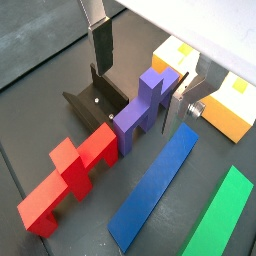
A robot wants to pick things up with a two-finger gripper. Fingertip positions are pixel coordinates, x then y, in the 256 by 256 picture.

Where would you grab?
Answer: [[47, 159], [72, 200]]

